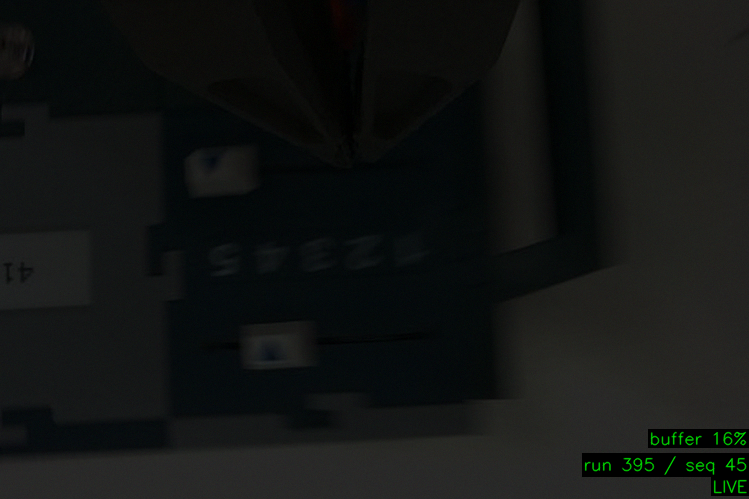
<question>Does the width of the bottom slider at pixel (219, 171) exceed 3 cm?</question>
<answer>No.</answer>
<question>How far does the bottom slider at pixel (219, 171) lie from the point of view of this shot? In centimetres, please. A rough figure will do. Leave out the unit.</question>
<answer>19</answer>
